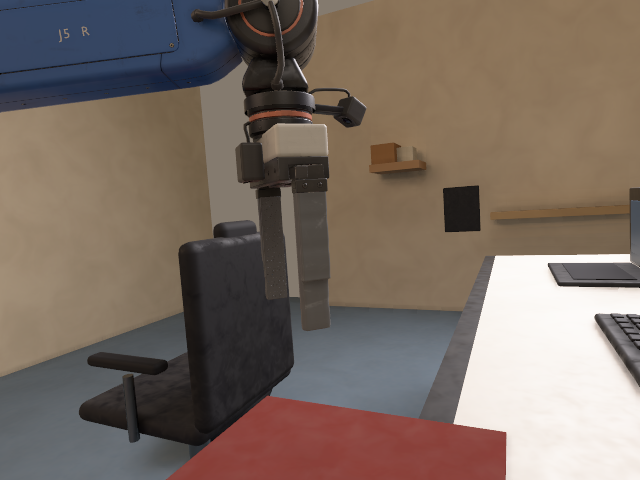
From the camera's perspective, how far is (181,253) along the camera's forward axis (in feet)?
3.329

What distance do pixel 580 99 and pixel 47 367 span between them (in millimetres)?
4673

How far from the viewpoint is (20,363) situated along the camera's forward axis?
3.114m

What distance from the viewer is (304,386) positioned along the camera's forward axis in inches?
97.85

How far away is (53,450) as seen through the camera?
1.967 meters

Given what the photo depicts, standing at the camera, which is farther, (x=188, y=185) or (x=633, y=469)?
(x=188, y=185)

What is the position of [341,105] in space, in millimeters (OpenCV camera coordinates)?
(23, -144, 444)

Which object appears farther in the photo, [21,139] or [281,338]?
[21,139]

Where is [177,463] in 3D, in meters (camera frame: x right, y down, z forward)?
(-0.619, 0.971, 1.795)

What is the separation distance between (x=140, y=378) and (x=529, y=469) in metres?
1.263

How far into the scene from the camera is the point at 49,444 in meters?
2.023

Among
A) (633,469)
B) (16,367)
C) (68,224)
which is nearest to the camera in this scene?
(633,469)

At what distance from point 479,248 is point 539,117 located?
3.974ft

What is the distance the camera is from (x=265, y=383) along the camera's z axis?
127.8 cm

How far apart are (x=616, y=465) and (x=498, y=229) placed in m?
3.463

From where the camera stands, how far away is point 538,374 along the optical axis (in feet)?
2.422

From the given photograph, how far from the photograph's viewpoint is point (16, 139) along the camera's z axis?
3134mm

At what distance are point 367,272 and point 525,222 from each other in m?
1.534

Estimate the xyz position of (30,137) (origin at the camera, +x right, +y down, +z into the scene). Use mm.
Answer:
(-2259, -800, 3226)

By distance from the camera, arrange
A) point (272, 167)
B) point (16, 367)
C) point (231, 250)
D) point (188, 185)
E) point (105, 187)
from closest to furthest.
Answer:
point (272, 167) < point (231, 250) < point (16, 367) < point (105, 187) < point (188, 185)

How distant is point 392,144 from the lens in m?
3.702

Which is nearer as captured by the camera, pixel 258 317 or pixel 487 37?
pixel 258 317

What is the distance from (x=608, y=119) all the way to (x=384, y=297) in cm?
242.6
